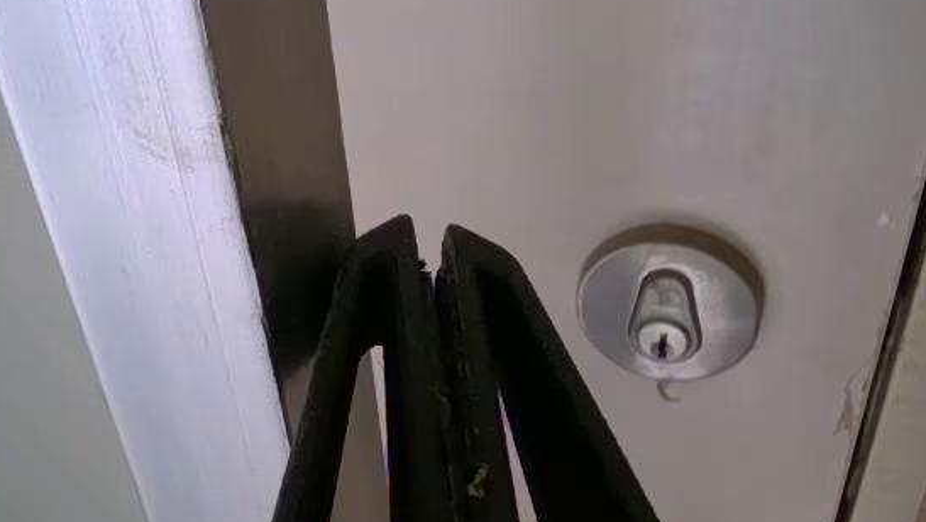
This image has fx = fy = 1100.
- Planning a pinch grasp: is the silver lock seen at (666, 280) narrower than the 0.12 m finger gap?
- Yes.
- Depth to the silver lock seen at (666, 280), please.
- Maybe 290 mm.
